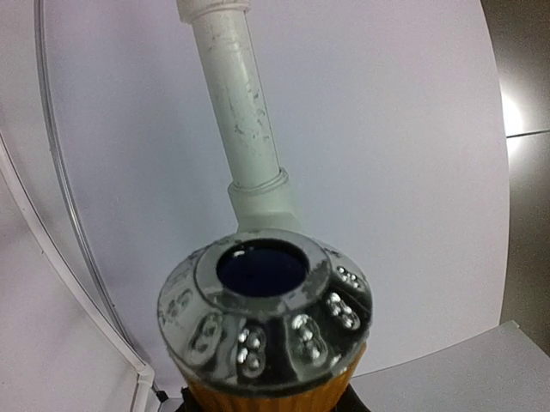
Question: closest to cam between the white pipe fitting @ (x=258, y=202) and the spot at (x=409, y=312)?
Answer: the white pipe fitting @ (x=258, y=202)

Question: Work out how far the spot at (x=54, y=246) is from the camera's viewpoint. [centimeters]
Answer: 41.3 cm

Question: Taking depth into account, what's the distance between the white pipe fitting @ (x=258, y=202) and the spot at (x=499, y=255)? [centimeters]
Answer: 70.6 cm

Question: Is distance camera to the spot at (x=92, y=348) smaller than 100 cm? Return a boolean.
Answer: true

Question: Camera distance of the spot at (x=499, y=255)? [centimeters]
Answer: 55.8 cm

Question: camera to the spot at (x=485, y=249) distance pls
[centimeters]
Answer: 55.2 cm

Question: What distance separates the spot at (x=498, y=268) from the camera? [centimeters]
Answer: 56.5 cm

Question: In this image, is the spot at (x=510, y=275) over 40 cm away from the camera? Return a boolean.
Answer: true

